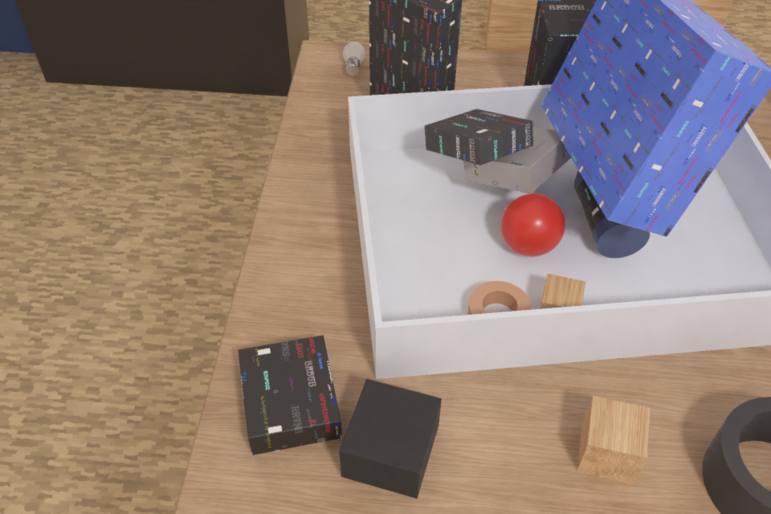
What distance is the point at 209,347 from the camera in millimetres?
1866

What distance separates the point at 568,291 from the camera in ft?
2.351

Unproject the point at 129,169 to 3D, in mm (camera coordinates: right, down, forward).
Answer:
(-722, -246, 2263)

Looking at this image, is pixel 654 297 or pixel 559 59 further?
pixel 559 59

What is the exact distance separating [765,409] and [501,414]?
8.09 inches

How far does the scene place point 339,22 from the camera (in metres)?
2.757

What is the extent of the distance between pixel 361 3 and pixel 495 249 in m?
2.236

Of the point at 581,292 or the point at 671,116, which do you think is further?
the point at 581,292

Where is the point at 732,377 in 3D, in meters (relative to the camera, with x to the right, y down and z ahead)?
(0.304, 0.106, 0.702)

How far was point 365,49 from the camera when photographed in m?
1.024

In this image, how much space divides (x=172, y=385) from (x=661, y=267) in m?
1.290

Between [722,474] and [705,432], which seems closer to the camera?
[722,474]

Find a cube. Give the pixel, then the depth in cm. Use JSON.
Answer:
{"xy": [613, 440], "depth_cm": 61.2}

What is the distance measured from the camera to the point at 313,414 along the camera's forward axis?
64.2 cm

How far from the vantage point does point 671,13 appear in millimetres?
648

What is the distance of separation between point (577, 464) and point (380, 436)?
165 mm

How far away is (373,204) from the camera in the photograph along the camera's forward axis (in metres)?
0.836

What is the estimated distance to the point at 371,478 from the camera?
2.043ft
